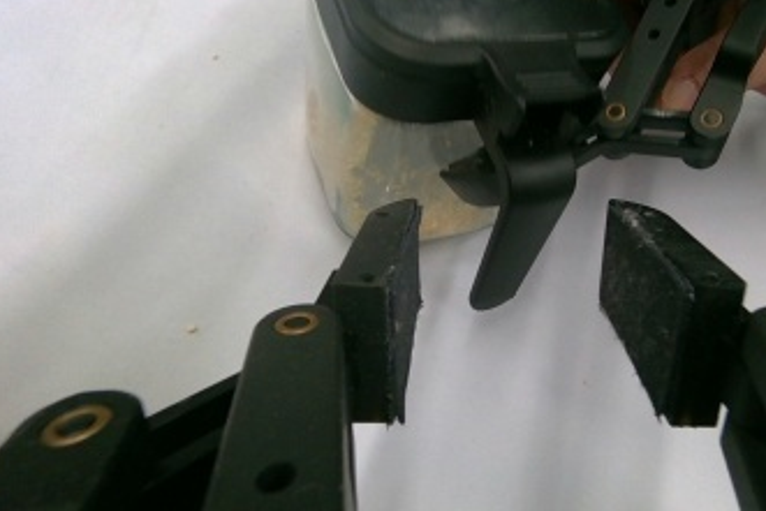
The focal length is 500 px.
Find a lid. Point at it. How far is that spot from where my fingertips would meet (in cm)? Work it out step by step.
Where the fingertips would meet: pixel (508, 262), depth ≈ 11.2 cm
Lid: pixel (420, 12), depth ≈ 11.2 cm
Forward = object depth - fingertip depth = 11.2 - 11.2 = 0.0 cm
Right of the fingertips ≈ -2.0 cm
Down from the fingertips ≈ -5.6 cm
Total distance = sqrt(forward^2 + right^2 + down^2) = sqrt(0.0^2 + (-2.0)^2 + (-5.6)^2) = 5.9 cm
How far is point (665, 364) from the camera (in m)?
0.08
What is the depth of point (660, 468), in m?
0.17
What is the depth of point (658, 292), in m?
0.08
